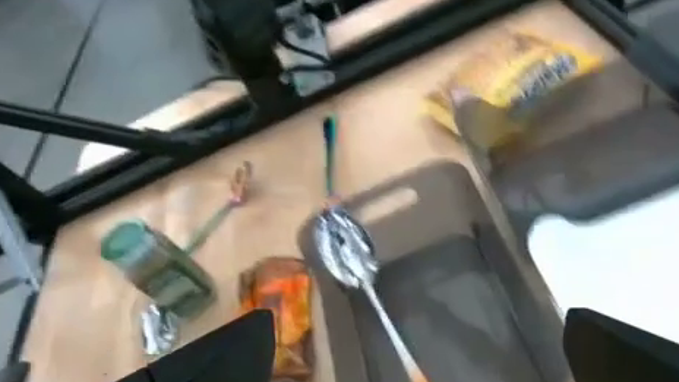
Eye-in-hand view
Tool tip moves 12 cm along its heading. Still short of the tray @ x=509, y=296 afterwards? Answer yes or no.
yes
is the tray @ x=509, y=296 left of the jaws
Answer yes or no.
no
